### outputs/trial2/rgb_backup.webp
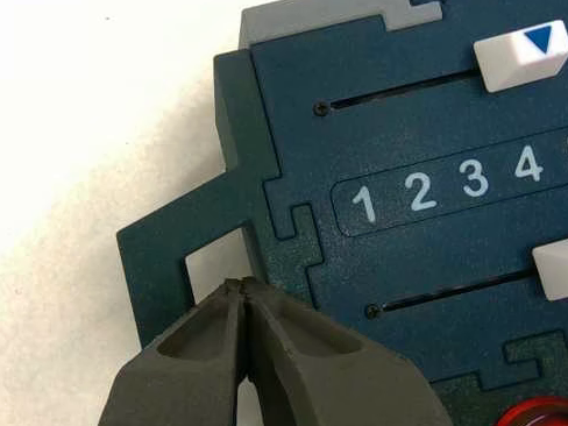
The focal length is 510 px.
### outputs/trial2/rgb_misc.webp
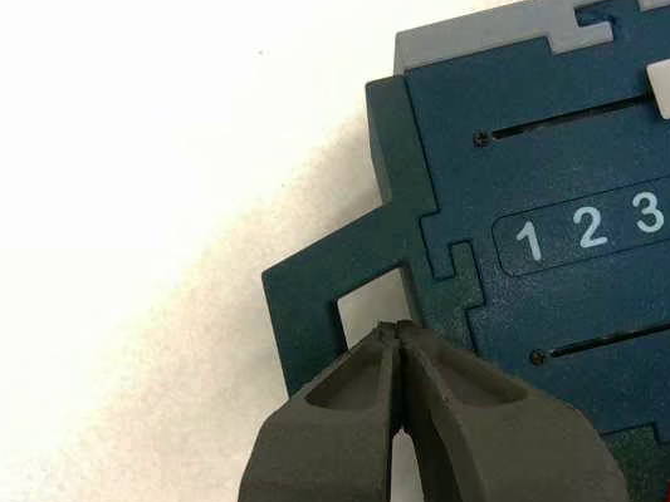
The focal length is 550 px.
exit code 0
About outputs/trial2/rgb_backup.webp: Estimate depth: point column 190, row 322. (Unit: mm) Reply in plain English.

The range from the camera to point column 190, row 322 is 103mm.

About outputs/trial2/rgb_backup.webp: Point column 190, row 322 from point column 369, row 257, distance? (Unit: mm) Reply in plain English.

The segment joining point column 190, row 322 and point column 369, row 257 has a length of 58mm.

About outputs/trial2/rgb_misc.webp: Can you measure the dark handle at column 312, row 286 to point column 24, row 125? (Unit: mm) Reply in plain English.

The straight-line distance between the dark handle at column 312, row 286 and point column 24, row 125 is 163mm.

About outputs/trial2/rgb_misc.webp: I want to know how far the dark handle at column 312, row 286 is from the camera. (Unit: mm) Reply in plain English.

The dark handle at column 312, row 286 lies at roughly 138mm from the camera.

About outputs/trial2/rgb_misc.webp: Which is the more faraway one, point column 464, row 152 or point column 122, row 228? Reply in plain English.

Comparing point column 122, row 228 and point column 464, row 152, the more distant object is point column 122, row 228.

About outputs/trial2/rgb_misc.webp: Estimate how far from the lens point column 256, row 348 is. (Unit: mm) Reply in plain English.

In camera coordinates, point column 256, row 348 has a depth of 219mm.

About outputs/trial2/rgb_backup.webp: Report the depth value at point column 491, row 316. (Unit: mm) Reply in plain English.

The scene depth at point column 491, row 316 is 144mm.

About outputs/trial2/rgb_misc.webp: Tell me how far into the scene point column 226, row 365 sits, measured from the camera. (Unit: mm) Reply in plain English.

The distance between the lens and point column 226, row 365 is 220mm.

